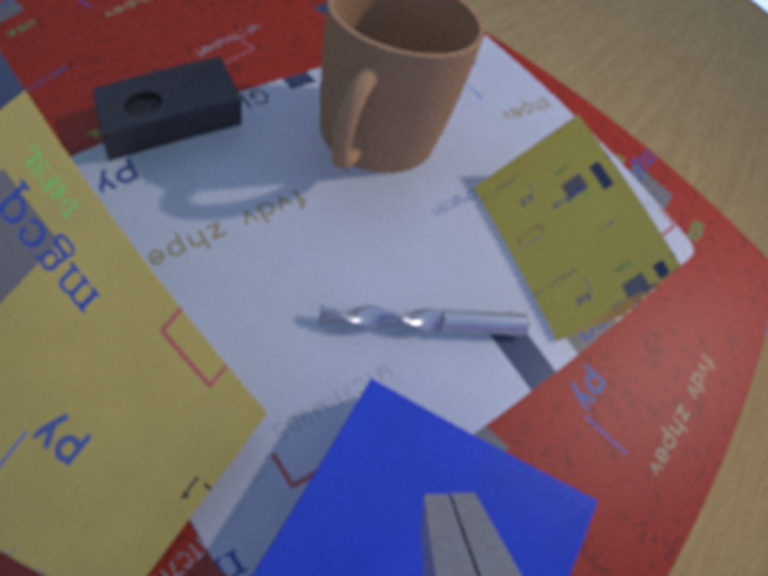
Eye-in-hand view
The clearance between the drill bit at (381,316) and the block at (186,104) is 137 mm.
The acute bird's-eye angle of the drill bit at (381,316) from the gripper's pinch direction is 1 deg.
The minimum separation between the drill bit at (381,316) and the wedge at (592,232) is 16 mm.
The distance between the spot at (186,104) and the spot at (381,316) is 168 mm.
